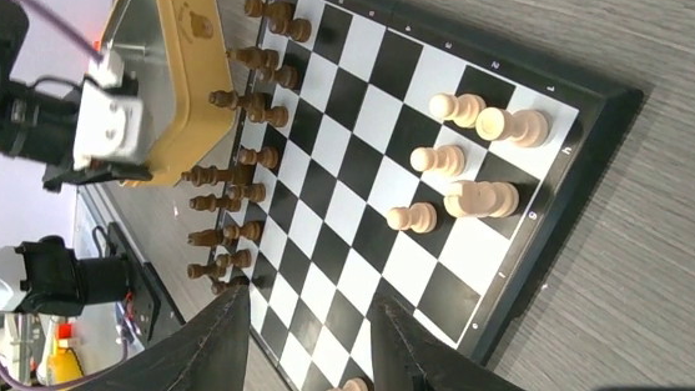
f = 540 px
Right or left: which way to slide the gripper toward the board at pixel (386, 56)? Answer: right
Question for the scene: gripper goes 0.26 meters ahead in its facing direction — is the board at pixel (386, 56) still beyond it? Answer: no
what's the forward distance to the dark brown pawn at pixel (213, 269) from the fingertips along the tool axis Answer: 0.205 meters
how far left or right do the fingers have to go to be in line with the dark brown pawn at pixel (213, 269) Answer: left 0.090 meters
